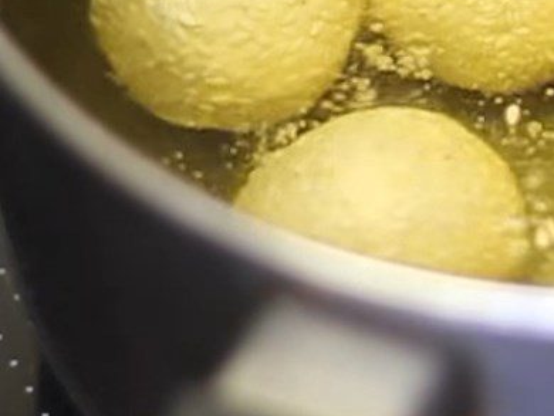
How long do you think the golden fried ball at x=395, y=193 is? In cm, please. Based on the photo, the length of the golden fried ball at x=395, y=193 is estimated at 3.9 cm.
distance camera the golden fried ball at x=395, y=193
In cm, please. The camera is separated from the golden fried ball at x=395, y=193 by 41.4 cm.
